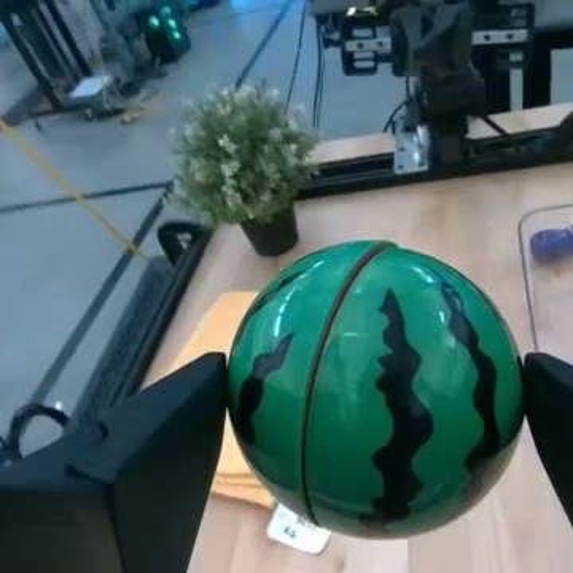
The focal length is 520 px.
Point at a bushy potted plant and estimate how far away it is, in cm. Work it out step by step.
Location: (244, 145)
Endpoints: (227, 223), (264, 88)
Span in pixels = √((264 - 227)² + (223 - 88)²) = 140 px
True span ≈ 16.1 cm
Distance = focal length × true span / span in pixels = 520 × 16.1 / 140 = 59.8 cm
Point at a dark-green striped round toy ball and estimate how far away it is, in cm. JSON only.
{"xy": [374, 397], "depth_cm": 8.7}
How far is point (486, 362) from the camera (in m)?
0.093
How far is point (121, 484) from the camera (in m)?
0.062
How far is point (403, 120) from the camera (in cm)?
83.7
